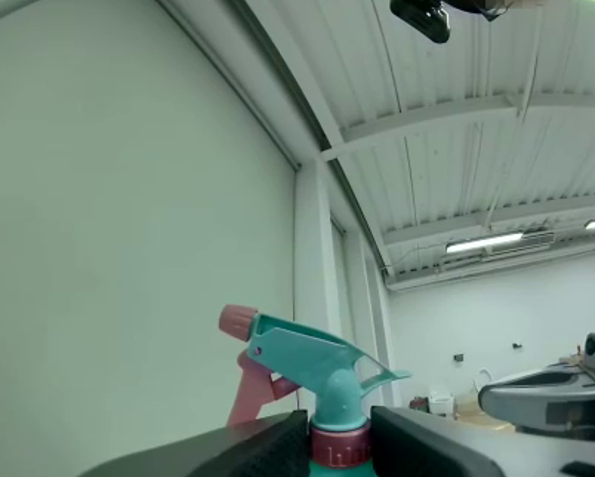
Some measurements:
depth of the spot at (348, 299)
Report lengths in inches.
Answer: 80.0 in
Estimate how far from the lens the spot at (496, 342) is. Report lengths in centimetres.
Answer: 251.9 cm
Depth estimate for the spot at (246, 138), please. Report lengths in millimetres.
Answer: 1233 mm
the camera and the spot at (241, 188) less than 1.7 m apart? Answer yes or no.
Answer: yes
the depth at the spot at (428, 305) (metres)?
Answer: 3.387 m
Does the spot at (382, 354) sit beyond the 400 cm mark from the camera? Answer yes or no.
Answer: no
